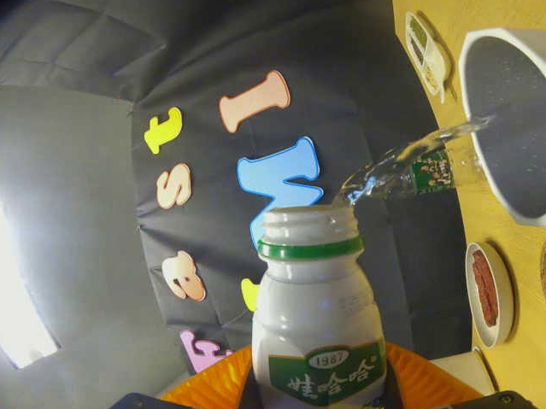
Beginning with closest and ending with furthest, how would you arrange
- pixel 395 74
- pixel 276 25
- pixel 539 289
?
pixel 539 289
pixel 395 74
pixel 276 25

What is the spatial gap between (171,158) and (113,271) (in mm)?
685

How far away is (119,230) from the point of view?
49.36 inches

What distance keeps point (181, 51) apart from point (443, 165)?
3.353 feet

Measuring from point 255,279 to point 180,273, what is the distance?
402mm

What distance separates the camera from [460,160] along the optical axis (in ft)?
0.94

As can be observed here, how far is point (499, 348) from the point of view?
0.23m

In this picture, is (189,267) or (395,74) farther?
(189,267)

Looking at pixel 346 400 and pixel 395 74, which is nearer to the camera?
pixel 346 400

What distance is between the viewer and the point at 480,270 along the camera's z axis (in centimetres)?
28.4

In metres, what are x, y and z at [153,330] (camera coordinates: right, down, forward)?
(-0.690, 0.747, 1.291)

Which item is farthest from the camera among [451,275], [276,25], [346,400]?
[276,25]

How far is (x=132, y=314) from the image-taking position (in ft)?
3.99

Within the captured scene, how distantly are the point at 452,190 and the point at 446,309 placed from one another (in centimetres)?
38.1

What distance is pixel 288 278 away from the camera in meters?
0.09

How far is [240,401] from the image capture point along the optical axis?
0.245 feet

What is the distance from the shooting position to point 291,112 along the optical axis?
871 mm

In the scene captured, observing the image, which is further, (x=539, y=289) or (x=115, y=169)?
(x=115, y=169)

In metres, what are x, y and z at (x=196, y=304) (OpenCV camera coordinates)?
(-0.344, 0.473, 1.099)

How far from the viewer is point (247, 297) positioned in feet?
3.14

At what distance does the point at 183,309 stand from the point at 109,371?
2.157 feet

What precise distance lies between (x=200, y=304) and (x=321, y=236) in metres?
1.15

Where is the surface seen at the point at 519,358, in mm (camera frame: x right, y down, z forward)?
(257, 186, 165)
